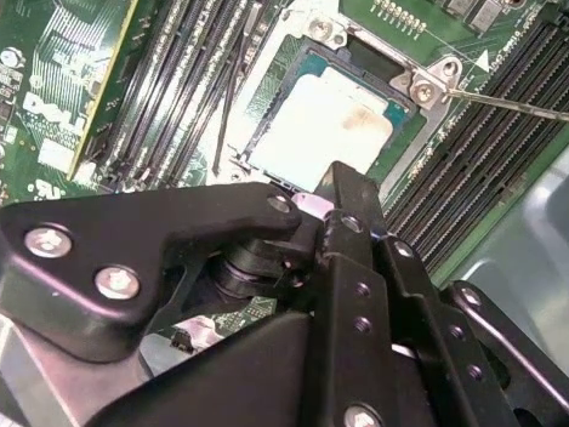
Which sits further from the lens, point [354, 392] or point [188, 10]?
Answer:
Point [188, 10].
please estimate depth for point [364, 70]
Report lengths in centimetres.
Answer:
18.4 centimetres.
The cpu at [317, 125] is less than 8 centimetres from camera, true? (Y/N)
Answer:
N.
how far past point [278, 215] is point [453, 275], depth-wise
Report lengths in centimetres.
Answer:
11.8 centimetres.
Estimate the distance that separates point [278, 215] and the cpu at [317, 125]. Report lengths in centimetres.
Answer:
8.8 centimetres.
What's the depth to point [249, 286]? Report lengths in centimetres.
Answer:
11.2 centimetres.
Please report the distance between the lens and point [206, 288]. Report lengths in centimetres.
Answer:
11.0 centimetres.
